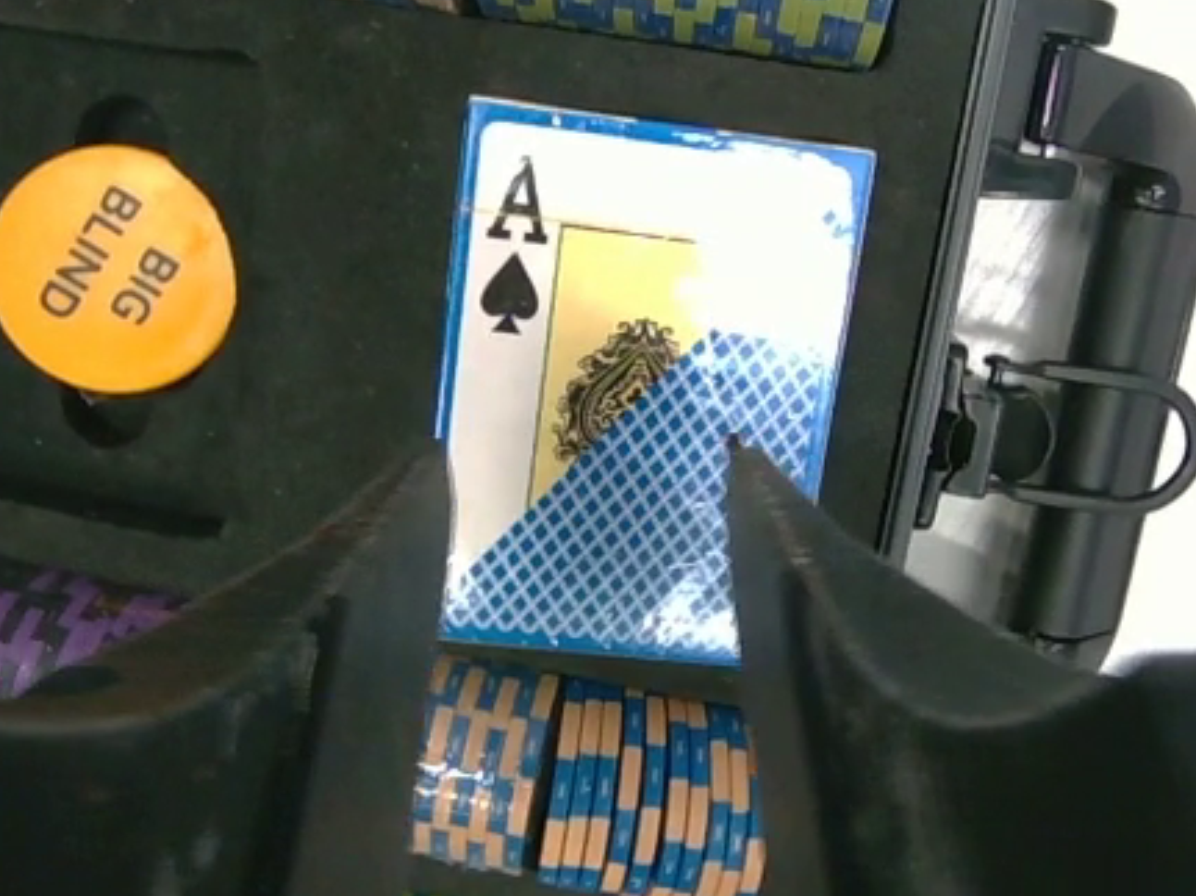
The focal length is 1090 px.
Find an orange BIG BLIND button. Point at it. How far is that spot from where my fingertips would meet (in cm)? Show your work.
Where the fingertips would meet: at (587, 471), depth ≈ 14.9 cm
Orange BIG BLIND button: at (109, 267), depth ≈ 21.5 cm
Ahead = object depth − fingertip depth = 21.5 − 14.9 = 6.6 cm
Right of the fingertips ≈ -9.8 cm
Down from the fingertips ≈ -3.2 cm
Total distance = √(ahead² + right² + down²) = √(6.6² + (-9.8)² + (-3.2)²) = 12.2 cm
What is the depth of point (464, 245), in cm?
18.2
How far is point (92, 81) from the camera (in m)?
0.212
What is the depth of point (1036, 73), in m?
0.185
